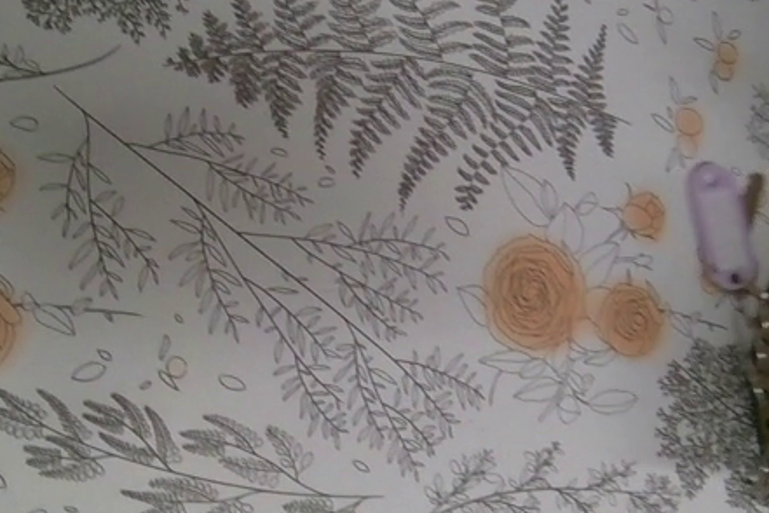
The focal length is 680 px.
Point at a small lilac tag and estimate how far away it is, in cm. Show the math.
Location: (722, 224)
Opposite edges: (712, 163), (730, 291)
Span in pixels = √((730 − 712)² + (291 − 163)²) = 129 px
Actual span ≈ 5.0 cm
Depth = focal length × actual span ÷ span in pixels = 680 × 5.0 ÷ 129 = 26.4 cm
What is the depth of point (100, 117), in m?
0.194
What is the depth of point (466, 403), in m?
0.223
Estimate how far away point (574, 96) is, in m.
0.244
